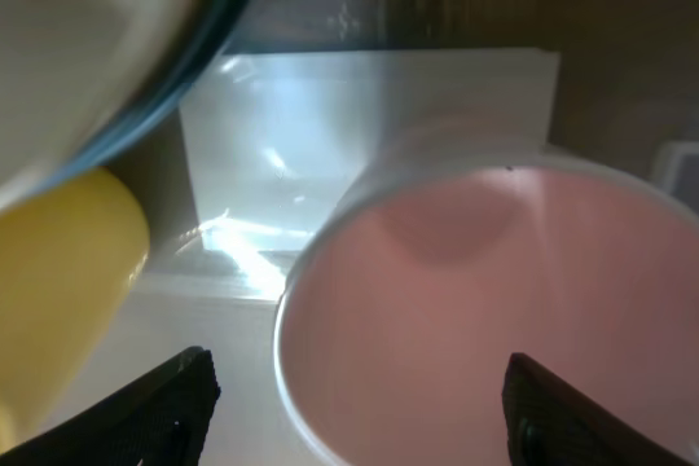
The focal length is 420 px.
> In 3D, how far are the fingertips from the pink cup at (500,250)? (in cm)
Looks like 8.3 centimetres.
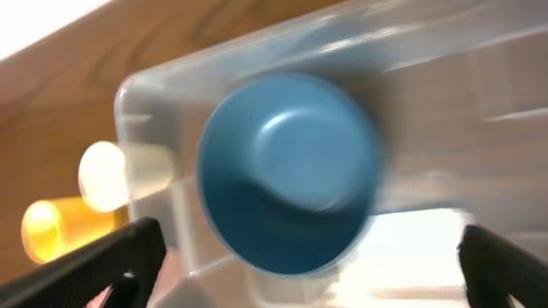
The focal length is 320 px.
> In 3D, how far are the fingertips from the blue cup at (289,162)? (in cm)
Looks like 22.6 centimetres.
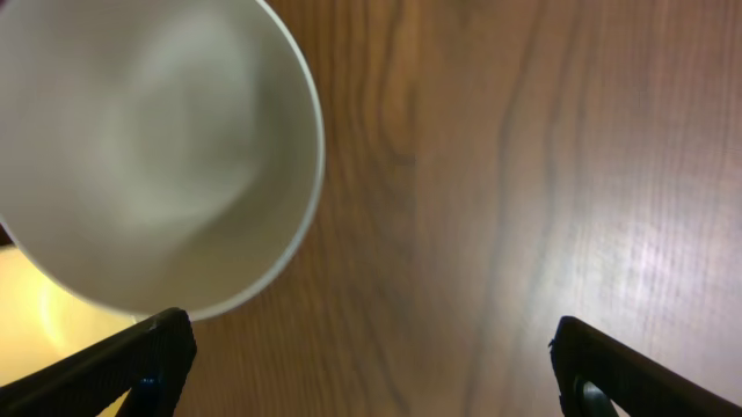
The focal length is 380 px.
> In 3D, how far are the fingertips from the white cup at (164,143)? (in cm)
Looks like 20.2 centimetres.
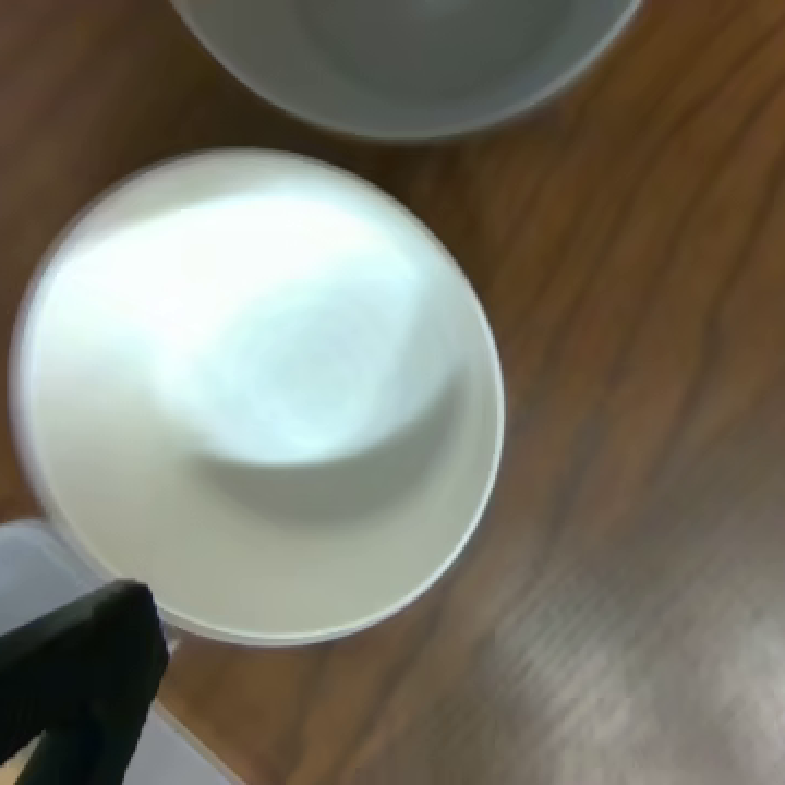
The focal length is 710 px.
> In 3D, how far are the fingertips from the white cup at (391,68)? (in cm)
Looks like 16.3 centimetres.
